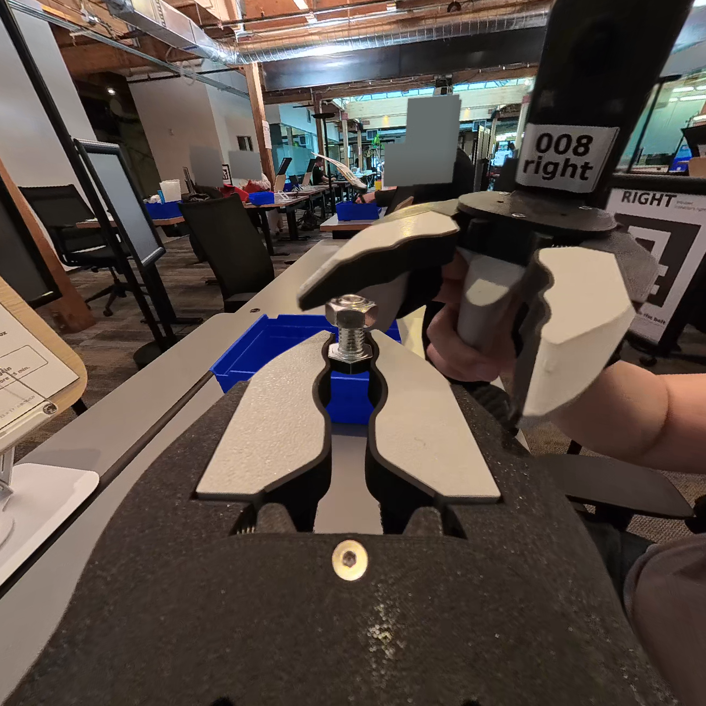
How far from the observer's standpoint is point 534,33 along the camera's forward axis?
13.852 ft

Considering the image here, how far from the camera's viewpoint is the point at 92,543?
34.1cm

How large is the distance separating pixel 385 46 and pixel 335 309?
6.547m

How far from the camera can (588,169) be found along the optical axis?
144 mm

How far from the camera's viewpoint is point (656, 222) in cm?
53.9

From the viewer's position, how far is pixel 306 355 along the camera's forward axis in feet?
0.356

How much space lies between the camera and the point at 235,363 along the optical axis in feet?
1.701

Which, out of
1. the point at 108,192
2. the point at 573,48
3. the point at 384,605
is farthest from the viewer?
the point at 108,192

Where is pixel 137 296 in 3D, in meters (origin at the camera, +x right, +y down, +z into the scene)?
(-1.317, -0.345, 1.808)

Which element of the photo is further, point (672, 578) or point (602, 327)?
point (672, 578)

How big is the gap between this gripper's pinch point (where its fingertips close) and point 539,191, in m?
0.133

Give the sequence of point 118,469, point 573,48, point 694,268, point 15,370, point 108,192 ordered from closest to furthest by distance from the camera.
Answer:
point 573,48 < point 15,370 < point 118,469 < point 694,268 < point 108,192

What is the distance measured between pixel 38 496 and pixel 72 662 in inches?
21.22

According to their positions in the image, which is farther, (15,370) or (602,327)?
(15,370)

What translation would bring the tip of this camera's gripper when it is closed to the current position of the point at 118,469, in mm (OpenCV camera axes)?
(-340, 177, 286)

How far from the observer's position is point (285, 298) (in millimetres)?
1076

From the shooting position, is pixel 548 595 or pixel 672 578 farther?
pixel 672 578

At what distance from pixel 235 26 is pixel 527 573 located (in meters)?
6.695

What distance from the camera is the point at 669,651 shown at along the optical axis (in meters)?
0.290

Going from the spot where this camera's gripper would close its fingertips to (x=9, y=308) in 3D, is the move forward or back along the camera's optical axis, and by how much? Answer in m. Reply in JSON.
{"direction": "forward", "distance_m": 0.198}

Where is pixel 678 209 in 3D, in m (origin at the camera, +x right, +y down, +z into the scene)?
(0.555, -0.245, 0.505)

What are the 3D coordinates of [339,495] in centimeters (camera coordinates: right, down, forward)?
(-1.7, 18.2, 37.8)

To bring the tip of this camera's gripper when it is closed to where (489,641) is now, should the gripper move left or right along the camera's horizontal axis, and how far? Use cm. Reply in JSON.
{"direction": "right", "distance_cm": 2.0}

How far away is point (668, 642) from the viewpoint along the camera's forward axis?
11.63 inches

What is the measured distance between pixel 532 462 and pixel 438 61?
6.559 meters

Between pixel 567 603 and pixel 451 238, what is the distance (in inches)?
5.00

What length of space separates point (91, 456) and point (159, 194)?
2.252m
